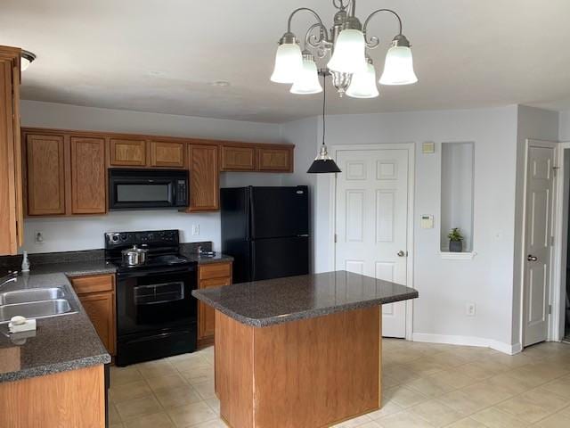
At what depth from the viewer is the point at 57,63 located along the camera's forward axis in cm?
272

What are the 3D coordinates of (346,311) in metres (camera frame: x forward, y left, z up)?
(2.64, -0.37, -0.58)

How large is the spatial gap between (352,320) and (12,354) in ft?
6.22

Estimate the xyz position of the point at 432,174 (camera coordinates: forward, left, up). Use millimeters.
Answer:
(4320, -1446, 389)

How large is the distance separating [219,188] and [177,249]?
0.77 meters

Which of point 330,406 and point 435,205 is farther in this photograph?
point 435,205

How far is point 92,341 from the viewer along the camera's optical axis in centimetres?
199

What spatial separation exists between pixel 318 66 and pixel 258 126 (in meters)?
2.41

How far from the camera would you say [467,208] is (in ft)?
14.7

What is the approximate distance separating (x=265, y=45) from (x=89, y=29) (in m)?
0.87

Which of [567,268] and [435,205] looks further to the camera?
[567,268]

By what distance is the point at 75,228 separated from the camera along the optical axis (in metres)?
4.12

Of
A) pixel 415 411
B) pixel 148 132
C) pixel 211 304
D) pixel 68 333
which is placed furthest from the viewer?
pixel 148 132

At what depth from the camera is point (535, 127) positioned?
165 inches

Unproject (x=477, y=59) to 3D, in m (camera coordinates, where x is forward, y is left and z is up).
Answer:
(2.59, -1.13, 0.91)

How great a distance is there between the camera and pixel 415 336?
4.45 m

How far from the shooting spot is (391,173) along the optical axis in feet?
14.6

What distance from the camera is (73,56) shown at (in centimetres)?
256

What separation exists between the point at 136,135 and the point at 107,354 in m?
2.64

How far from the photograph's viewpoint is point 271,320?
7.34 feet

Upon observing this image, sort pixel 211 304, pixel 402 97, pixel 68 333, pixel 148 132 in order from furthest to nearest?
pixel 148 132 > pixel 402 97 > pixel 211 304 > pixel 68 333

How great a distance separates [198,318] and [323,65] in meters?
2.63

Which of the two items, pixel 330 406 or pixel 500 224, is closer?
pixel 330 406
